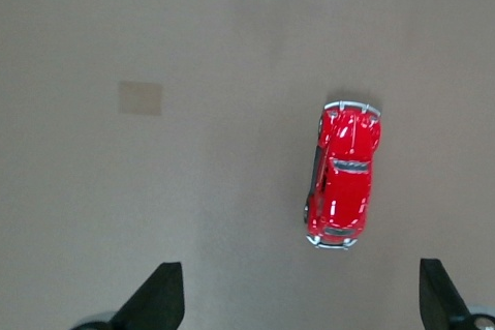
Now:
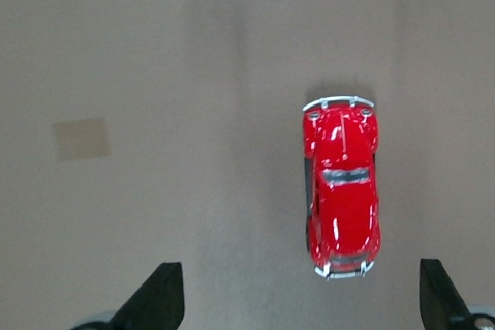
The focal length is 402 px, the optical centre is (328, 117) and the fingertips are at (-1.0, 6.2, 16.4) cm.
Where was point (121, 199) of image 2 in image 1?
[161, 153]
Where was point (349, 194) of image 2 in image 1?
[349, 182]
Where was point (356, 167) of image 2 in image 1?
[358, 161]
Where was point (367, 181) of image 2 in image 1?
[365, 173]
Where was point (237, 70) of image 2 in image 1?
[273, 67]
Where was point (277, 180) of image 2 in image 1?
[290, 160]
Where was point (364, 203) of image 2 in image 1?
[359, 190]
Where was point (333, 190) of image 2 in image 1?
[337, 176]
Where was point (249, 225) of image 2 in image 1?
[261, 192]
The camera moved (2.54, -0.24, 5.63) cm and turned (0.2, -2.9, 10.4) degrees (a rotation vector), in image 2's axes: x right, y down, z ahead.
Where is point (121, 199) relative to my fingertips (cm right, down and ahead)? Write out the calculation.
In image 1: (161, 153)
Lens distortion: small
Without the rotation = (161, 153) rotated by (-0.2, 2.9, -10.4) degrees = (193, 181)
Disparity in x = 193 - 121 = 72 px
Pixels from centre = 193 - 328 = -135 px
Depth = (focal length · move right - pixels from centre · move ahead) / disparity = (402 · 2.54 - (-135) · 5.63) / 72 = (1021.08 - (-760.05)) / 72 = 1781.13 / 72 = 24.7 cm
Right of the camera ≈ -12.9 cm
Down from the camera ≈ 5.1 cm
From the fingertips = (right, down, depth) - fingertips = (-12.9, 5.1, 24.7) - (-1.0, 6.2, 16.4) = (-11.9, -1.1, 8.3) cm
Between the fingers? no
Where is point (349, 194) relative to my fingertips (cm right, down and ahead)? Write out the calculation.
In image 1: (349, 182)
Lens distortion: small
Without the rotation = (349, 182) rotated by (-0.2, 2.9, -10.4) degrees = (381, 177)
Disparity in x = 381 - 349 = 32 px
Pixels from centre = 381 - 328 = 53 px
Depth = (focal length · move right - pixels from centre · move ahead) / disparity = (402 · 2.54 - 53 · 5.63) / 32 = (1021.08 - 298.39) / 32 = 722.69 / 32 = 22.6 cm
Right of the camera = (x - centre x) · depth / focal length = (349 - 328) · 22.6 / 402 = 1.2 cm
Down from the camera = (y - centre y) · depth / focal length = (194 - 117) · 22.6 / 402 = 4.3 cm
From the fingertips = (right, down, depth) - fingertips = (1.2, 4.3, 22.6) - (-1.0, 6.2, 16.4) = (2.2, -1.9, 6.2) cm
Between the fingers? no
